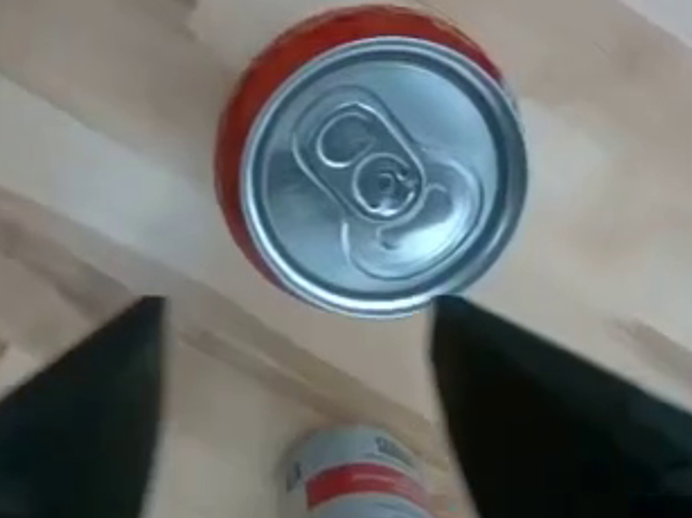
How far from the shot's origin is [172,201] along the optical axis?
257mm

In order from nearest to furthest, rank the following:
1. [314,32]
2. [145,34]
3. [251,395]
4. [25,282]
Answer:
[314,32]
[145,34]
[25,282]
[251,395]

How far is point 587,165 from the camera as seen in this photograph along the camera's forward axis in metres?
0.27

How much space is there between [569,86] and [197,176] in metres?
0.13

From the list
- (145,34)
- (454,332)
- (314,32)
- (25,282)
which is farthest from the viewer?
(25,282)

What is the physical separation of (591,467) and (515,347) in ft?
0.06

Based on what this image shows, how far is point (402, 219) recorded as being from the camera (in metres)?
0.14

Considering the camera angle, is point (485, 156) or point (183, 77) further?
point (183, 77)

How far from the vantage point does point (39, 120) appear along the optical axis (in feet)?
0.80

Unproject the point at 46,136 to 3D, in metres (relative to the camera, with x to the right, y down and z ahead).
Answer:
(-0.106, -0.043, 0.245)

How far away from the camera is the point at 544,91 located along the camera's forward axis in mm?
262

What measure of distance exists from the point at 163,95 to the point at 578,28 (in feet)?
0.47

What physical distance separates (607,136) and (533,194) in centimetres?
3.2

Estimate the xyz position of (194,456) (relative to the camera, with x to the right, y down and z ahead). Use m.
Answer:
(-0.060, 0.077, 0.289)

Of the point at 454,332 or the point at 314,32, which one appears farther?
the point at 314,32

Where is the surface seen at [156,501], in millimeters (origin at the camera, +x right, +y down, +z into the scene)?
(-77, 97, 293)

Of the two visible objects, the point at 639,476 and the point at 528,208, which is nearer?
the point at 639,476

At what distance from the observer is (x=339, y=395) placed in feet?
0.94

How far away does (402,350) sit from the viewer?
0.936ft

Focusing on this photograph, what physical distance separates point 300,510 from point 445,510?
7.9cm

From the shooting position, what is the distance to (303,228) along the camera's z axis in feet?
0.46

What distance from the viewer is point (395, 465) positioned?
27.1 cm

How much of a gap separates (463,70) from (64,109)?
16.1 centimetres
